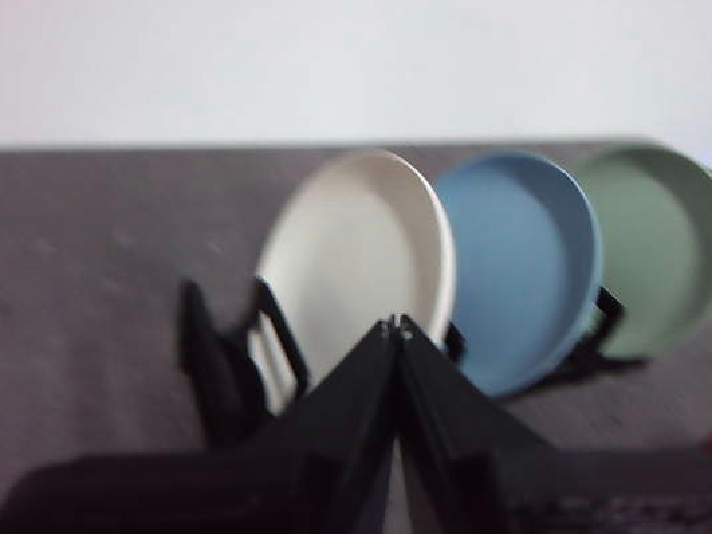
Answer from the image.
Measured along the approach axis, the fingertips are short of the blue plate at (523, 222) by 33.9 cm.
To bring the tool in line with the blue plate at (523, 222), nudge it right.
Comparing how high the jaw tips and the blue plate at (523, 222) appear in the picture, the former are lower.
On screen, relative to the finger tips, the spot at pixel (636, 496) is lower.
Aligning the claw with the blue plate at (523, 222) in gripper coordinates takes 10.3 cm right and 10.6 cm down.
